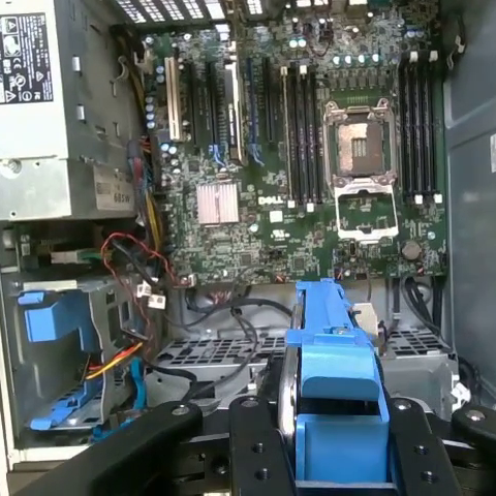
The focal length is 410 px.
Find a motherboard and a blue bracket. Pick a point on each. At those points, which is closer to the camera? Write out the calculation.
Motherboard: at (295, 124), depth ≈ 44.3 cm
Blue bracket: at (341, 448), depth ≈ 10.0 cm
Depths: 10.0 < 44.3
Answer: blue bracket
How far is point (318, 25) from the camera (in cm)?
43.2
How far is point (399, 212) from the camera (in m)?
0.452
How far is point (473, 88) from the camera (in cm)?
37.4
